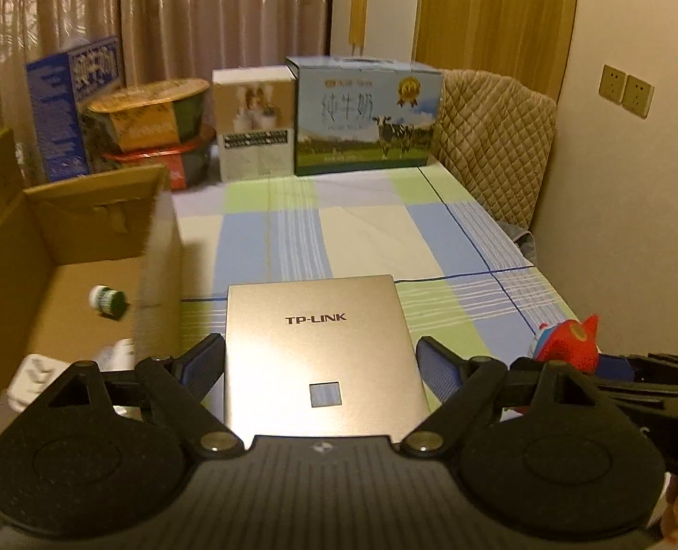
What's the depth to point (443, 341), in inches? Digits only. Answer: 14.5
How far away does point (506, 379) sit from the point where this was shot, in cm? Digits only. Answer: 8.9
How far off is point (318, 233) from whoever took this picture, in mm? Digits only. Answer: 490
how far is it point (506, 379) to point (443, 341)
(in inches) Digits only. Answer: 11.4
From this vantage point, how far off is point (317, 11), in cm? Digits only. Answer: 115.4
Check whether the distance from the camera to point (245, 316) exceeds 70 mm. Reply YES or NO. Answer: YES
